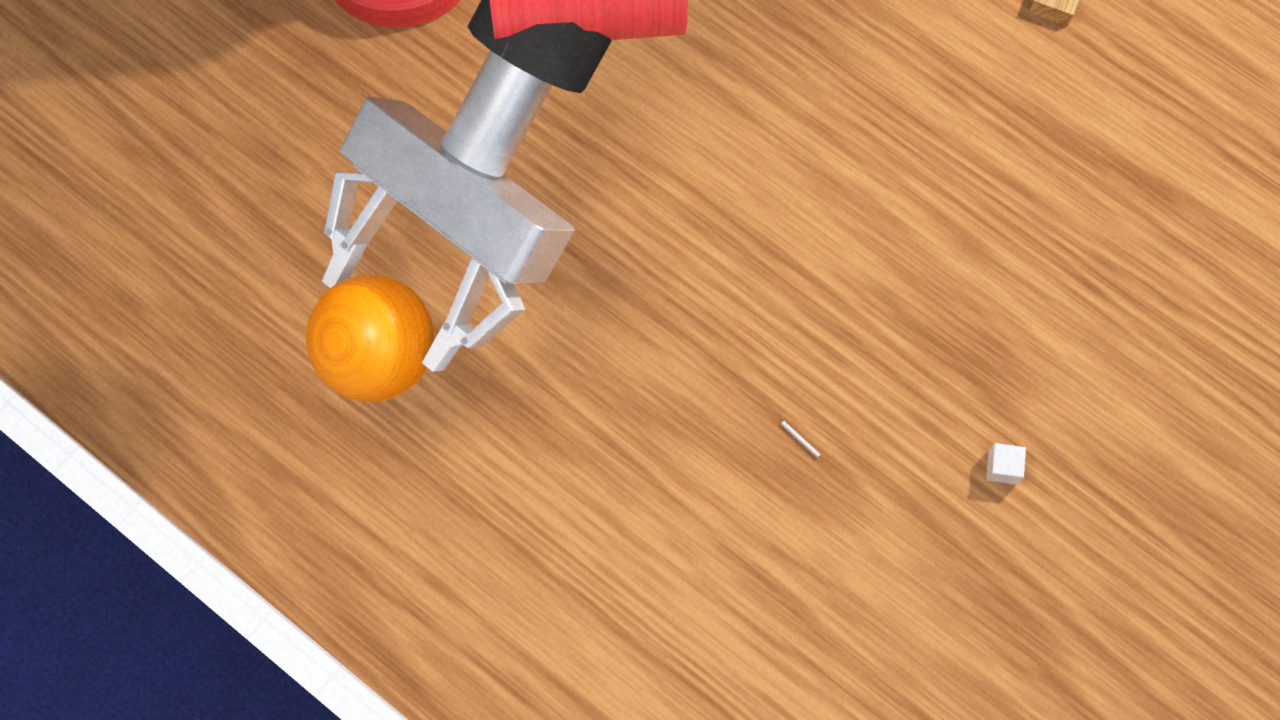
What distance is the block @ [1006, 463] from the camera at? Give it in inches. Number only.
46.9
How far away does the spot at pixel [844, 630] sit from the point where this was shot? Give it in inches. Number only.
46.3
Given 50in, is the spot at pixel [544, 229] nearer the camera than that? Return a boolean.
True
